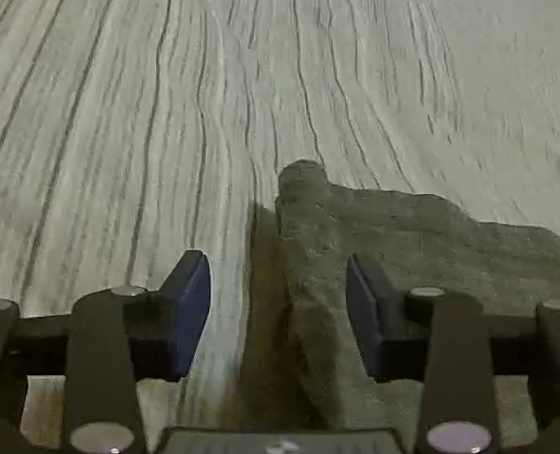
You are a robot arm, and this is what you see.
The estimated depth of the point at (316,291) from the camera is 185 mm.
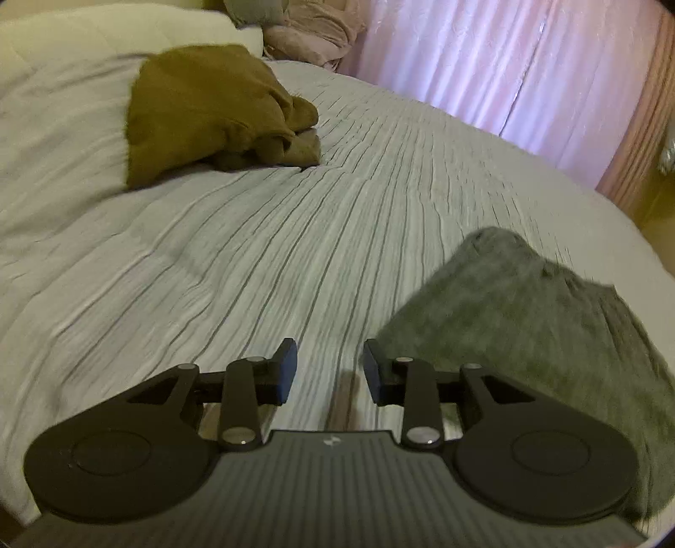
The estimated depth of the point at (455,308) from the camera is 212 mm.
